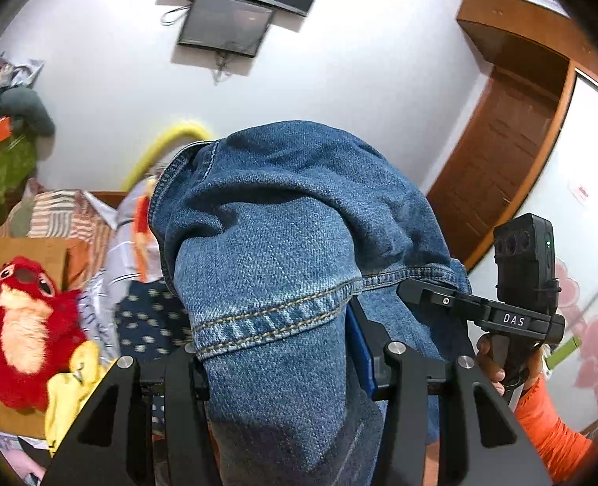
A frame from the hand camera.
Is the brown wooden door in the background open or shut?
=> The brown wooden door is shut.
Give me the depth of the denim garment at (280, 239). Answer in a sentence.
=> That's 8.5 cm.
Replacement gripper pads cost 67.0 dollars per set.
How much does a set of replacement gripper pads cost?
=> A set of replacement gripper pads costs 67.0 dollars.
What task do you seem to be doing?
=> Handling a piece of clothing
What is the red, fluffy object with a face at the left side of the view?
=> A plush toy
